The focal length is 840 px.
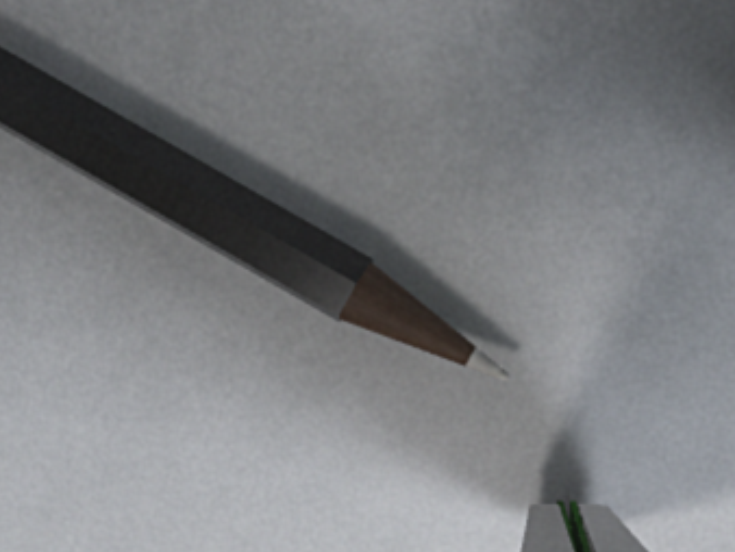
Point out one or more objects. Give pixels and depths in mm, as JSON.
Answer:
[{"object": "pencil", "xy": [162, 181], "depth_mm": 100}]

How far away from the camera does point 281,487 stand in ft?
0.382

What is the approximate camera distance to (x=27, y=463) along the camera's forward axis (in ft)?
0.408

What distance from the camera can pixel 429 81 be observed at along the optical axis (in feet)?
0.323

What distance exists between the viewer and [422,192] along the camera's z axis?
0.102 meters

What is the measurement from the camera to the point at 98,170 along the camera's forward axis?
0.333 feet

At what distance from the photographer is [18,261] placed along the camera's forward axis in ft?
0.384
